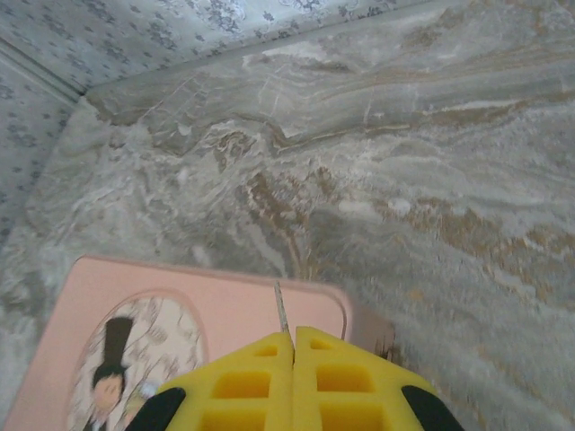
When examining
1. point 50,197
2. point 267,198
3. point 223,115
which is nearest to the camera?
point 267,198

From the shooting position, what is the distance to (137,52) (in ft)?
1.723

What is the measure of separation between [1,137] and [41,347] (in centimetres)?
52.0

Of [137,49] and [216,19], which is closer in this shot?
[216,19]

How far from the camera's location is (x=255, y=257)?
30.2 cm

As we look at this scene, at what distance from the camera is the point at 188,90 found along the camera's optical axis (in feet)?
1.527

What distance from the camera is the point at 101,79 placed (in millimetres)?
602

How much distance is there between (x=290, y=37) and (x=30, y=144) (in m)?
0.534

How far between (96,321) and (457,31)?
35.9 cm

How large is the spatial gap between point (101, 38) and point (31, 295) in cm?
38.0

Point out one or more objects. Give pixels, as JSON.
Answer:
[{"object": "thin metal blade", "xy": [281, 310]}]

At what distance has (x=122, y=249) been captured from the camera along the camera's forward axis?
39.9 cm

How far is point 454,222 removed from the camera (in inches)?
9.17

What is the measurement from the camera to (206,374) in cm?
6.9

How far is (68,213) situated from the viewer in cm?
49.3

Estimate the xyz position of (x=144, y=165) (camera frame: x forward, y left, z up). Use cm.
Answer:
(44.5, 18.5, 6.3)

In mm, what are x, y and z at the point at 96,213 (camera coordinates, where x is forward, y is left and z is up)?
(455, 252, 2)

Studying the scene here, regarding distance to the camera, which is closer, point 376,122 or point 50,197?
point 376,122
